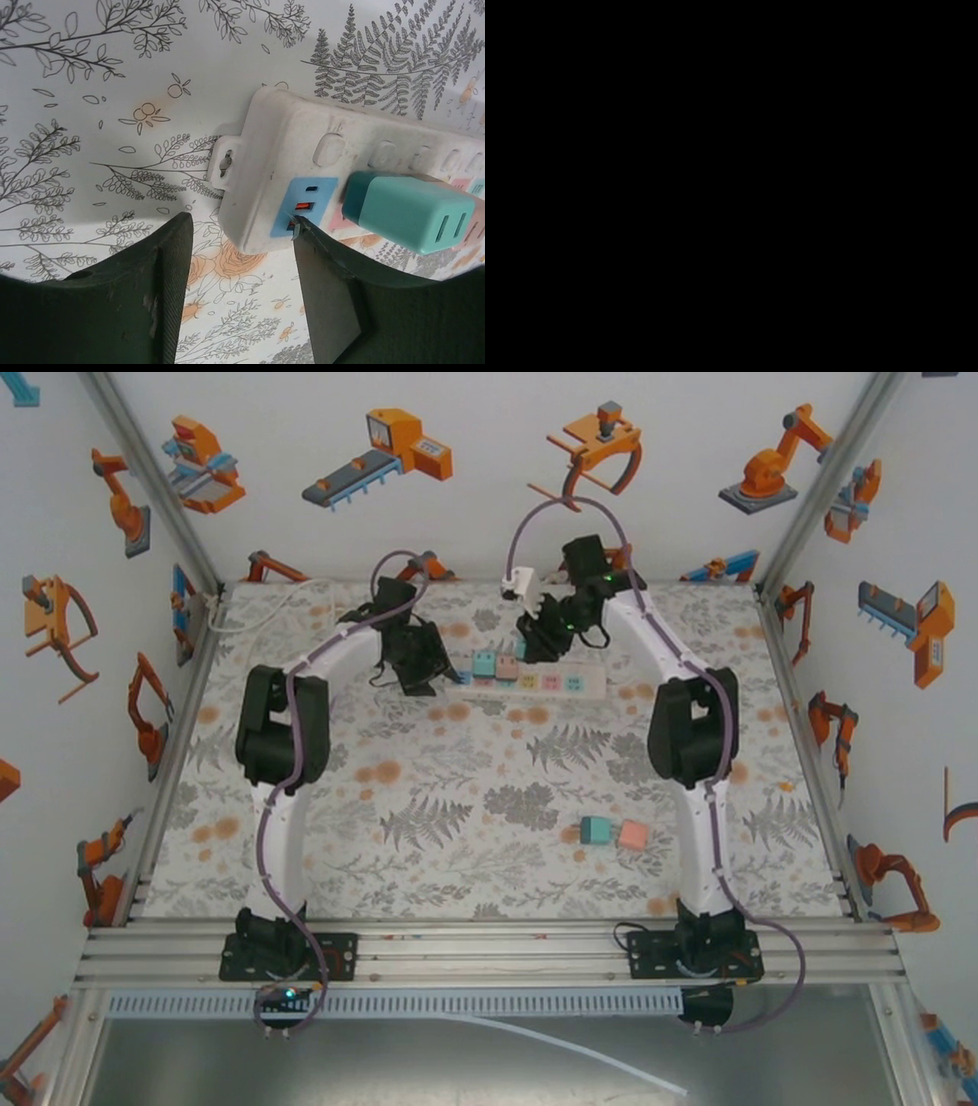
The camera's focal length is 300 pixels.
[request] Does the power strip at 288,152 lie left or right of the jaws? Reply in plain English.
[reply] Hmm, right.
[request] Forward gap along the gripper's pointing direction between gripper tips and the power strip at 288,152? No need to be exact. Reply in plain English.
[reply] 8 millimetres ahead.
